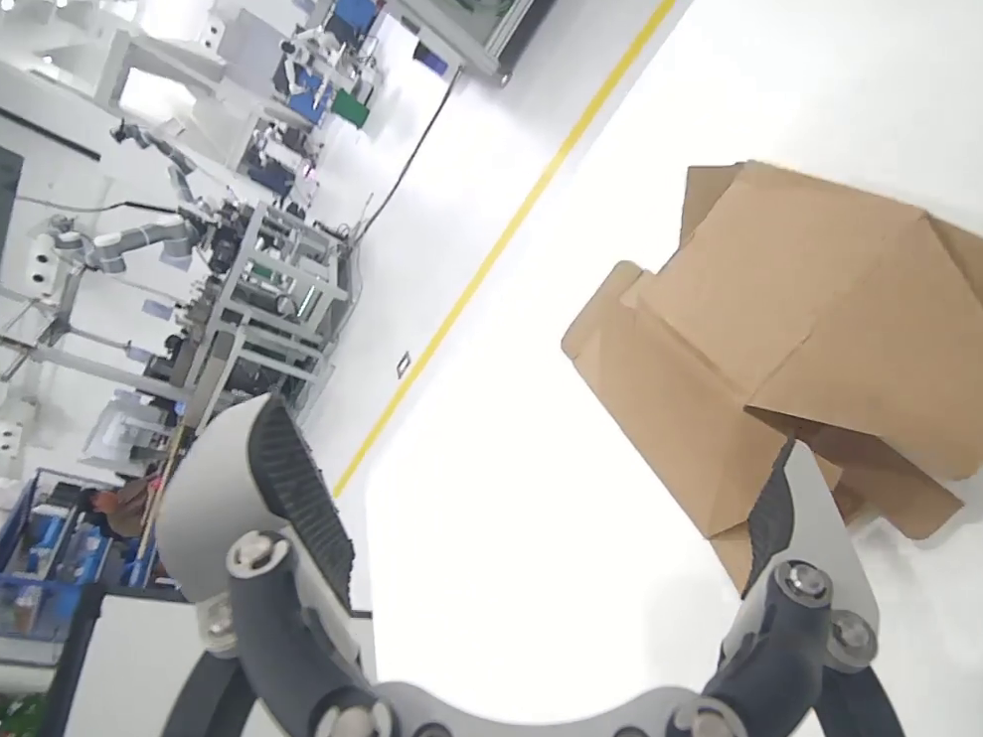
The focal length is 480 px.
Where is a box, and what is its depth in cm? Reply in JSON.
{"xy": [828, 314], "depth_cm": 15.0}
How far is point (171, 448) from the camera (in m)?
3.43
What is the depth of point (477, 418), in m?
0.41
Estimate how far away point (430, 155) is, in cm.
318.6
